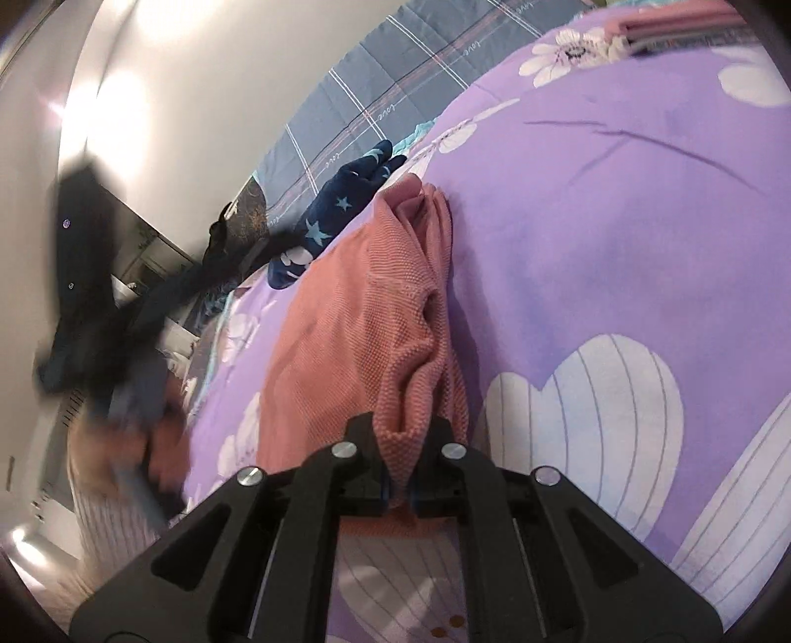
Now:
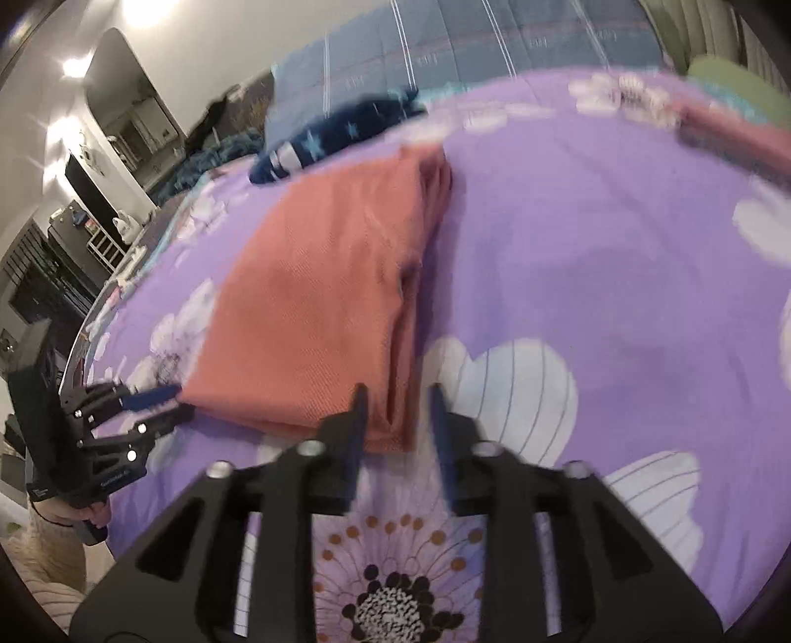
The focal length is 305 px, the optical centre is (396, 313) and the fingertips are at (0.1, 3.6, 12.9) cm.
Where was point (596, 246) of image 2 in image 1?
[619, 200]
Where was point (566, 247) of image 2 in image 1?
[589, 217]
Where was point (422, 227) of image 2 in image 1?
[427, 259]
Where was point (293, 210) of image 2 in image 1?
[309, 296]
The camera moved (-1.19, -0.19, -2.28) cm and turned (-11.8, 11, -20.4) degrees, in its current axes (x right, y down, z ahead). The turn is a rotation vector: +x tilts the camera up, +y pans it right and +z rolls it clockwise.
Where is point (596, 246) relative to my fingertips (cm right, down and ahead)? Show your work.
Same point in image 1: (619, 200)
Lens distortion: too large to triangulate
Depth ≈ 13.0 cm
Right of the camera ≈ 10.4 cm
Down from the camera ≈ -3.5 cm
From the fingertips = (right, down, depth) - fingertips = (10.4, -3.5, 13.0) - (0.1, 3.6, 12.9) = (10.3, -7.1, 0.1) cm
Between the fingers? no
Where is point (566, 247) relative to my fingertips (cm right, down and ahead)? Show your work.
Same point in image 1: (589, 217)
Lens distortion: too large to triangulate
Depth ≈ 14.0 cm
Right of the camera ≈ 9.0 cm
Down from the camera ≈ -3.5 cm
From the fingertips = (right, down, depth) - fingertips = (9.0, -3.5, 14.0) - (0.1, 3.6, 12.9) = (8.9, -7.1, 1.1) cm
Between the fingers? no
